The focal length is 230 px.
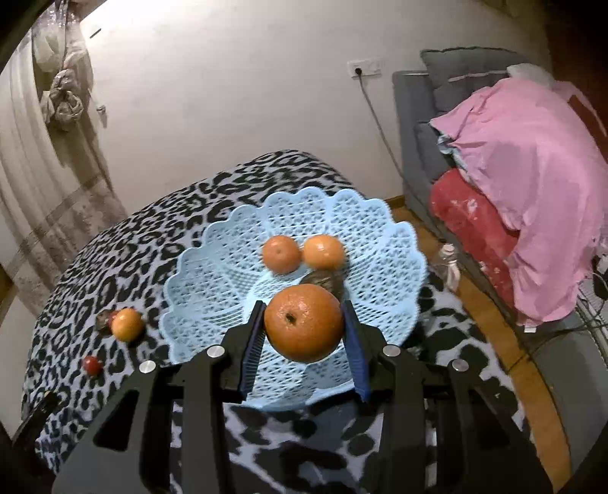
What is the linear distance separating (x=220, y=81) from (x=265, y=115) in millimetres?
296

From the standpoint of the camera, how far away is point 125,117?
81.5 cm

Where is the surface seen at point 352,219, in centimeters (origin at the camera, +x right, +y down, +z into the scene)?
(5.1, -3.0, 22.9)

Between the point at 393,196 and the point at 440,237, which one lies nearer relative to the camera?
the point at 440,237

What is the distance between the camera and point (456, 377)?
58 millimetres

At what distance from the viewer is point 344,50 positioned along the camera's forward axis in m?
0.845

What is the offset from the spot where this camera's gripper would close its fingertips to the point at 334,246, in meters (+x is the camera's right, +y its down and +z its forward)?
(0.029, -0.039, 0.081)

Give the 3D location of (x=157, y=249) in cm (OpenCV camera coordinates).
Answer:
(-23.9, -0.1, 33.6)

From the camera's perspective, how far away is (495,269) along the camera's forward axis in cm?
69.5

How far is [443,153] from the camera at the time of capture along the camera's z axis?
912 mm

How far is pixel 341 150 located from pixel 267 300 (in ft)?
3.789

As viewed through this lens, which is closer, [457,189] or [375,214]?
[375,214]

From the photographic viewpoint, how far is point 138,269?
0.308 meters

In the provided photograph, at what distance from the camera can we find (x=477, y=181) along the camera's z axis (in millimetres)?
751

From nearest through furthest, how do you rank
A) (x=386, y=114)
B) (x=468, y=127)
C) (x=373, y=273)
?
(x=373, y=273), (x=468, y=127), (x=386, y=114)

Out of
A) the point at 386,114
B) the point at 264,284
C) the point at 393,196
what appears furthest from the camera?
the point at 393,196

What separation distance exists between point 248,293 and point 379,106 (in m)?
1.258

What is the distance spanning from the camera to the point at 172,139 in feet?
3.176

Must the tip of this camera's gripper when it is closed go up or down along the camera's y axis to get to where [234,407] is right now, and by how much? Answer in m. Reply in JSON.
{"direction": "down", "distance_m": 0.086}

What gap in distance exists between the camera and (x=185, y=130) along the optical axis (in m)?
0.959

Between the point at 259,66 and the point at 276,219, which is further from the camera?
the point at 259,66

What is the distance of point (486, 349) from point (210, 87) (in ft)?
4.154

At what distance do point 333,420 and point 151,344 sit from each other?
0.204 meters

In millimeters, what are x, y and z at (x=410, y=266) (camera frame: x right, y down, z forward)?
(80, 12, 156)

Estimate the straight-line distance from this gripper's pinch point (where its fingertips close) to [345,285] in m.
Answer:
0.093

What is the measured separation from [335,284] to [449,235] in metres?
1.101

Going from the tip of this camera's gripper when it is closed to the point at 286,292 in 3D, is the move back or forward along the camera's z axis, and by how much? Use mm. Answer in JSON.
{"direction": "back", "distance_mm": 21}
